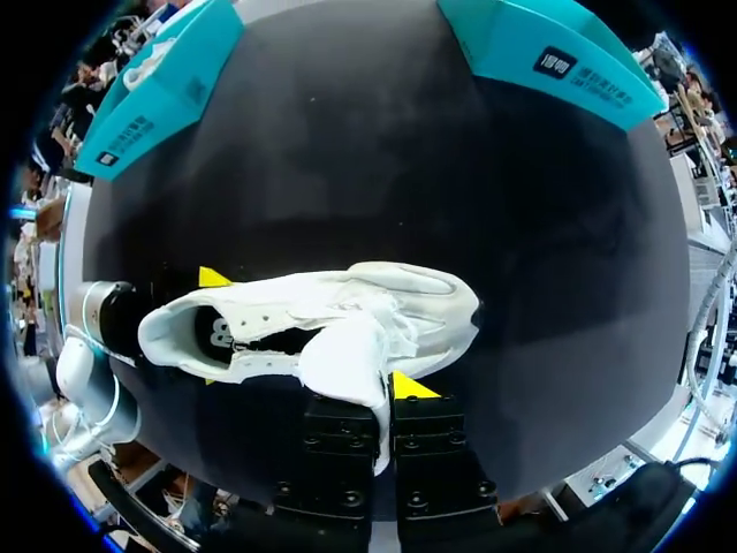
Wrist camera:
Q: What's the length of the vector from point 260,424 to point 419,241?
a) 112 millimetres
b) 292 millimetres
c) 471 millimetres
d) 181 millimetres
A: b)
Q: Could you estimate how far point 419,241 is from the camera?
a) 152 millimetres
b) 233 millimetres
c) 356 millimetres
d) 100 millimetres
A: b)
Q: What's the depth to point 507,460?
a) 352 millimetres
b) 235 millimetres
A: b)
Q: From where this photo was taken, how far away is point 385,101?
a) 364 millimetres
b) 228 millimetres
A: b)
